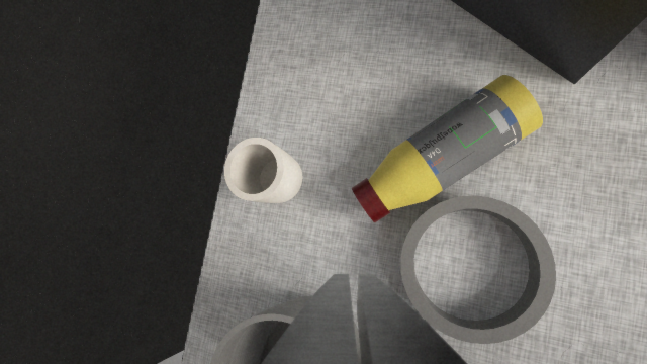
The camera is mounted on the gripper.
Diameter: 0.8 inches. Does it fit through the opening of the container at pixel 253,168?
yes
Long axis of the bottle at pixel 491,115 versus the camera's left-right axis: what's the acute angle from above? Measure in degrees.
32°
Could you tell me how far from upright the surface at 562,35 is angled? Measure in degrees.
0°
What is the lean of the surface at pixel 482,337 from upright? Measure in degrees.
90°
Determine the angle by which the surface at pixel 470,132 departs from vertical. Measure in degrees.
84°
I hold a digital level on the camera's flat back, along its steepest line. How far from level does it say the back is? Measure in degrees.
16°
